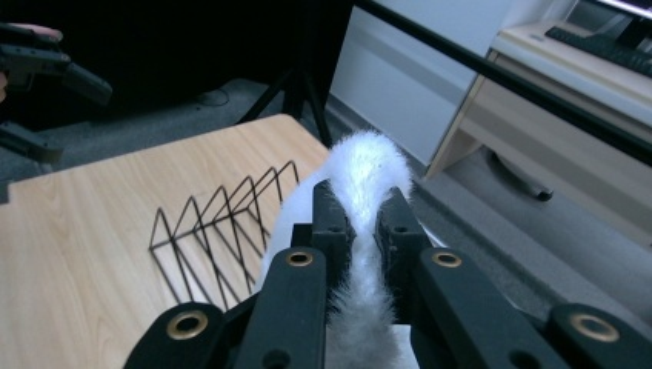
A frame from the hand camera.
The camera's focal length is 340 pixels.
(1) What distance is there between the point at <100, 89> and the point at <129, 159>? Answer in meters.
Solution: 0.282 meters
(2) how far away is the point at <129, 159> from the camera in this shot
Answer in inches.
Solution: 23.0 inches
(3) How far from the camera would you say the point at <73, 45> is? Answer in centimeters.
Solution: 123.7 centimeters
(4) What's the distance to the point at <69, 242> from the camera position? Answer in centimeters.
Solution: 45.2 centimeters
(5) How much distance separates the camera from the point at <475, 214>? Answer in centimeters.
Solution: 155.3 centimeters
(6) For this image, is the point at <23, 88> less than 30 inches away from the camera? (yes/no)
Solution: Yes
